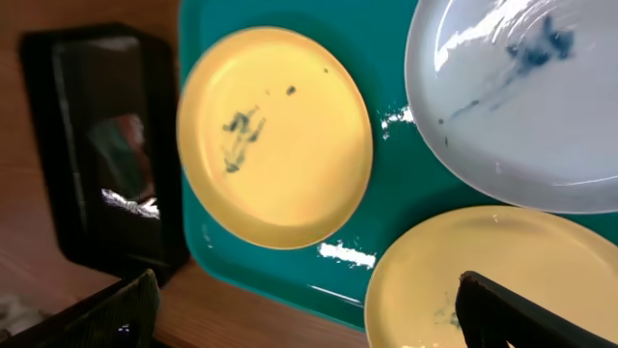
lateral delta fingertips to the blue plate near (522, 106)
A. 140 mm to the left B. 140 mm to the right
B
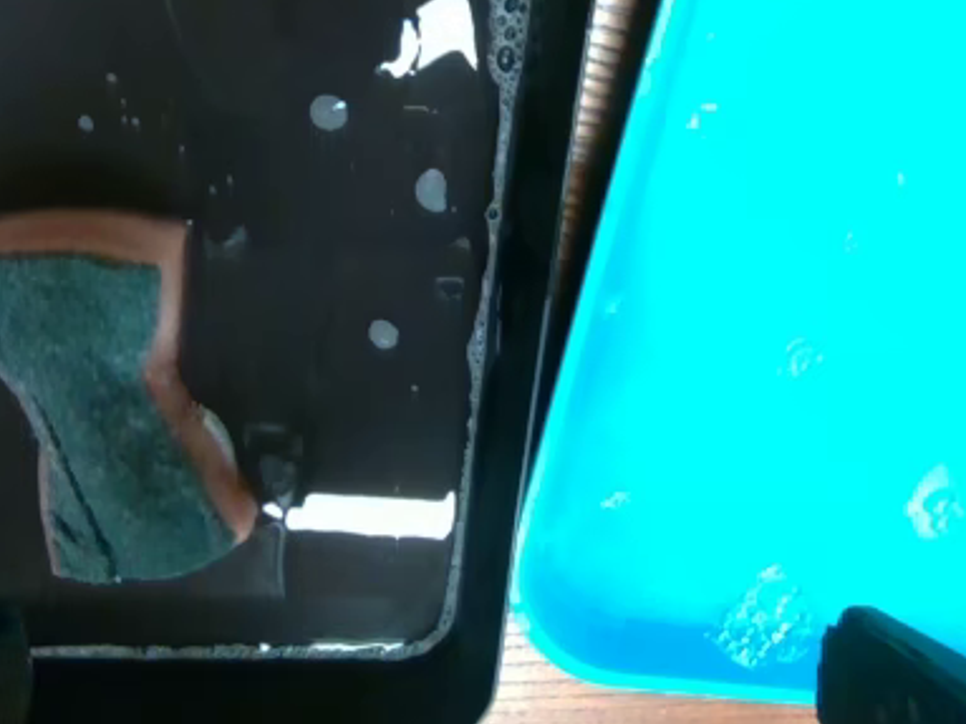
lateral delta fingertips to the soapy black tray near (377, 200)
12 mm to the left
